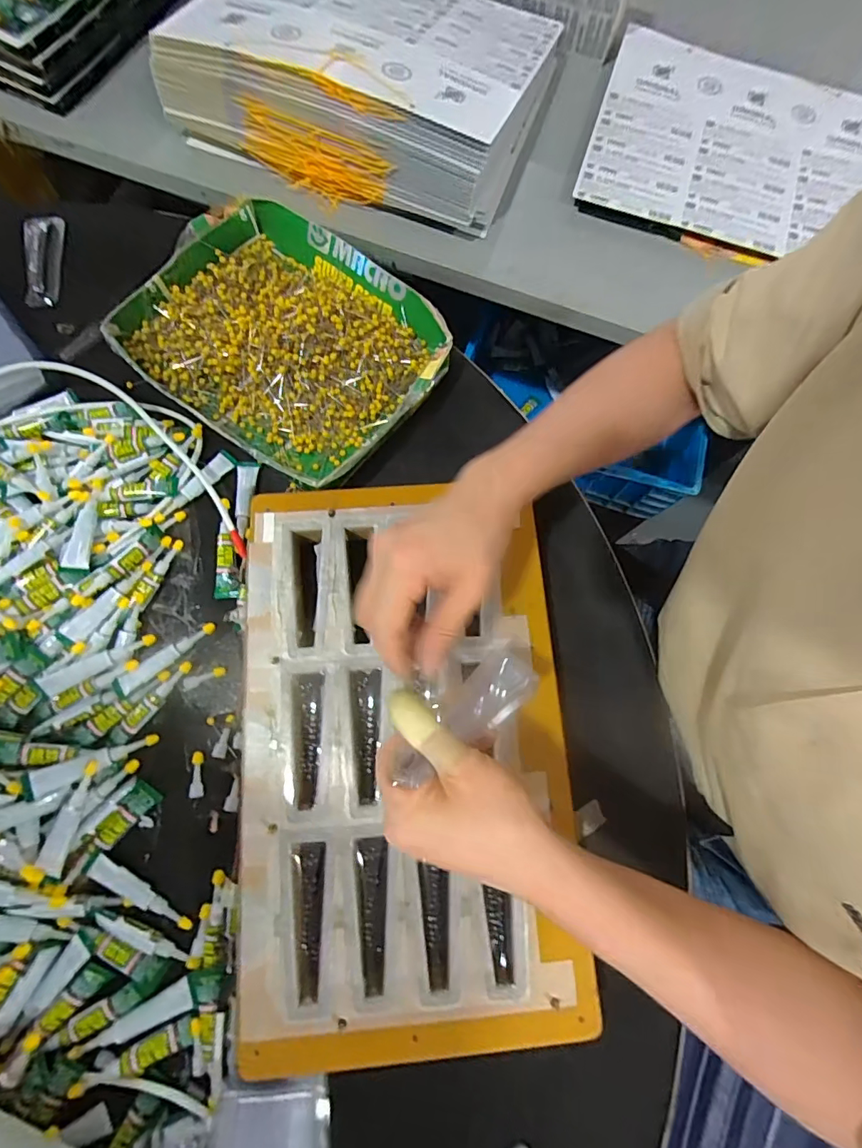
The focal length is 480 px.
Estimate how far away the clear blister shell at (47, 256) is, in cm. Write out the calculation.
Edge pixels: (44, 216), (44, 308)
Real size ≈ 9.0 cm
Apparent size = 308 - 216 = 92 px
Depth = focal length × real size / apparent size = 480 × 9.0 / 92 = 47.0 cm
